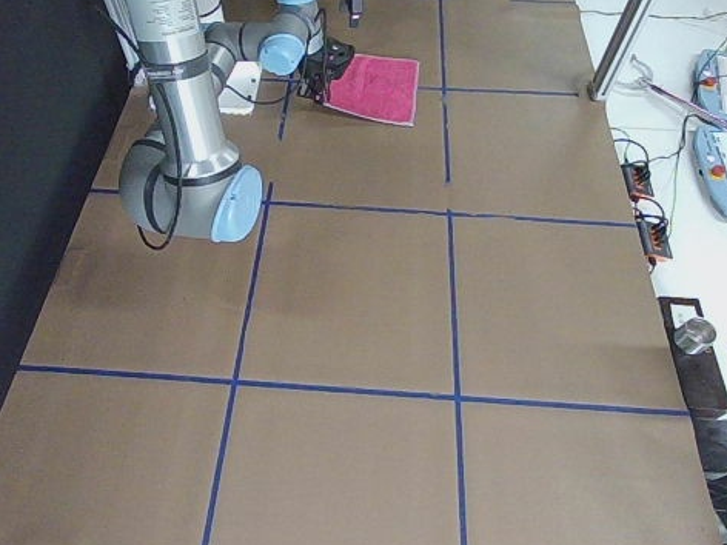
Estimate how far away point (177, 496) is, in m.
0.915
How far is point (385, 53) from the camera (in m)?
1.548
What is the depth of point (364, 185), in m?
1.283
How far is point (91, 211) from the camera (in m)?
1.236
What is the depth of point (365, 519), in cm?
89.5
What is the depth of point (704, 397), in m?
1.042
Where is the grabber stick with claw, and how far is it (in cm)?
(649, 83), 162.2 cm
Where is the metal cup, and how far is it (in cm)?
(693, 336), 108.0 cm
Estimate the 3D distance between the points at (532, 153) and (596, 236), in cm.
25.4
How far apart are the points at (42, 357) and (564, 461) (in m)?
0.940
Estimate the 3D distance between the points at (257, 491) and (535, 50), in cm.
129.1
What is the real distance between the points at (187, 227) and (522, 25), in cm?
122.1
